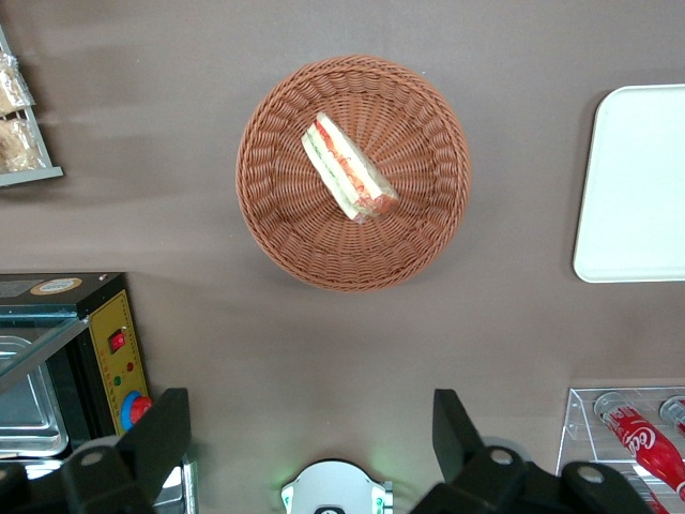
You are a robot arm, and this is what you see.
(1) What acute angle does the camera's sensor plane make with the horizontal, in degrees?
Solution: 18 deg
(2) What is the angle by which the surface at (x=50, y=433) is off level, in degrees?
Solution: 10 deg
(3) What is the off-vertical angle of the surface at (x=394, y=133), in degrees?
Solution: 87 deg
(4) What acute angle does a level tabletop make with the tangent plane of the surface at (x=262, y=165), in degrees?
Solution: 59 deg
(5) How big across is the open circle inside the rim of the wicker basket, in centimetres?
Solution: 27.3 cm
